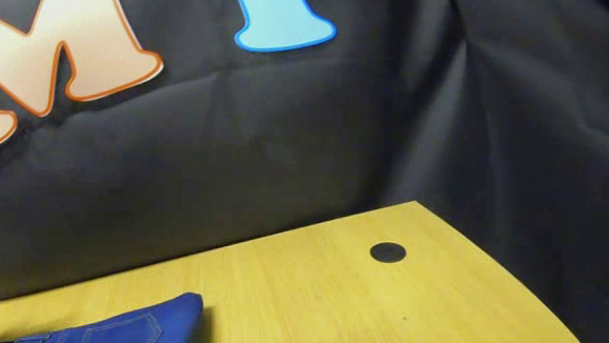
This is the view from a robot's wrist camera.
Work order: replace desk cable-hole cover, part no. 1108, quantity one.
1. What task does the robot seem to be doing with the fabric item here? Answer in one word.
Folding
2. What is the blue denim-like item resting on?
The blue denim-like item is on the yellowish wooden table.
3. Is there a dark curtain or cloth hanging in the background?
Yes, a black cloth hangs in the background.
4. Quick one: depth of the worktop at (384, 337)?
Roughly 34 cm.
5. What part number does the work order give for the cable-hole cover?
Part no. 1108
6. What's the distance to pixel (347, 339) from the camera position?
Roughly 34 cm.
